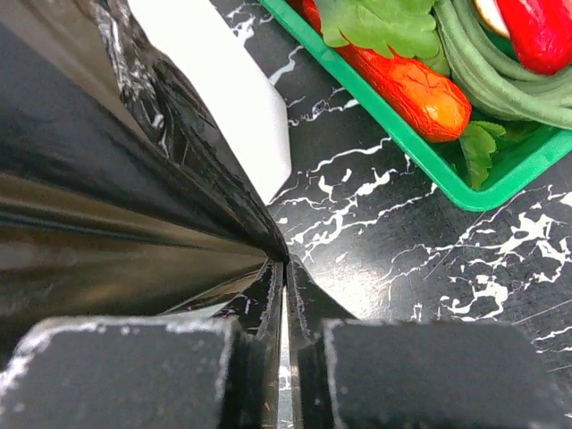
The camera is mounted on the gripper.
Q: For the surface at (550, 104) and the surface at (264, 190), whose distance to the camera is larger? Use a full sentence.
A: Between the surface at (264, 190) and the surface at (550, 104), the one that lies farther from the camera is the surface at (264, 190).
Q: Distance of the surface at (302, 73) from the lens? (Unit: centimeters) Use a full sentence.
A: The surface at (302, 73) has a depth from the camera of 30.3 cm.
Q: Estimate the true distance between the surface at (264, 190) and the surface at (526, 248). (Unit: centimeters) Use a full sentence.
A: The Euclidean distance from the surface at (264, 190) to the surface at (526, 248) measures 19.9 cm.
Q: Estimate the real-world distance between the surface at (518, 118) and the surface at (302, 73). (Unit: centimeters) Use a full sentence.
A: The distance separating the surface at (518, 118) and the surface at (302, 73) is roughly 17.0 cm.
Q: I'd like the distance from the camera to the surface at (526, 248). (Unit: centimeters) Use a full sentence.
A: From the look of it, the surface at (526, 248) is 25.0 cm from the camera.
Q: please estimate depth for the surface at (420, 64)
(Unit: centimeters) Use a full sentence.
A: Looking through the camera, the surface at (420, 64) is about 22.3 cm away.
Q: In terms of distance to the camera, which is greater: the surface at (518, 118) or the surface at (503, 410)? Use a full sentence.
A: As for the surface at (518, 118) and the surface at (503, 410), the farther away is the surface at (518, 118).
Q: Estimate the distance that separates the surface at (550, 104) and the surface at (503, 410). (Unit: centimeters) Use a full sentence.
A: The vector from the surface at (550, 104) to the surface at (503, 410) has a length of 21.7 cm.
